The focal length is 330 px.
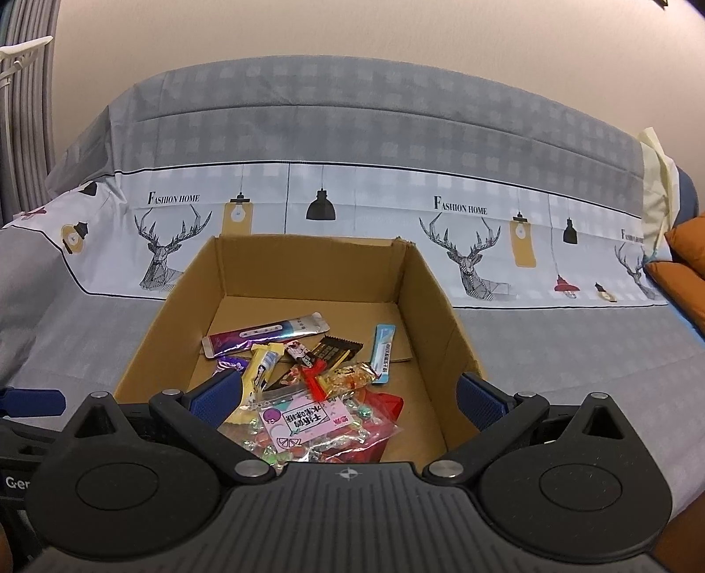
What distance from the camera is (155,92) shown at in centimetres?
55.5

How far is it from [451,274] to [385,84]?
424mm

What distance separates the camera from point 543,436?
0.076m

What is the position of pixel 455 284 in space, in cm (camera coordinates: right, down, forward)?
(20.3, -2.1, 61.1)

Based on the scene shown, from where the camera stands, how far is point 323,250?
17.71 inches

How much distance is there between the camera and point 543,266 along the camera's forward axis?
65.7cm

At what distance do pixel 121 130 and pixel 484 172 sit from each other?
84.0cm

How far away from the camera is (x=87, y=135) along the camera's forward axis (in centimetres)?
56.3

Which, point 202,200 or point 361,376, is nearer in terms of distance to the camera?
point 361,376

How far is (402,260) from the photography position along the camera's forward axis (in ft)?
1.512

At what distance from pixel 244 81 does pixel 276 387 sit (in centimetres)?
62.1

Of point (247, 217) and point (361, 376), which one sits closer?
point (361, 376)

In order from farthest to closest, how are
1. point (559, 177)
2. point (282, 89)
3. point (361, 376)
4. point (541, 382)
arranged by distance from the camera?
point (559, 177)
point (282, 89)
point (541, 382)
point (361, 376)

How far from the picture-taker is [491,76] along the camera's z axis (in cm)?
67.2

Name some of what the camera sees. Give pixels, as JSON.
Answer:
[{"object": "clear candy bag", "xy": [317, 427]}]

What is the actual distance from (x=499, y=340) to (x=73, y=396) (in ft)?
2.047

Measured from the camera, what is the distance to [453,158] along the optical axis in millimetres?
647

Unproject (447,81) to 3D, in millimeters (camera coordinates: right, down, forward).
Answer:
(214, -471, 594)
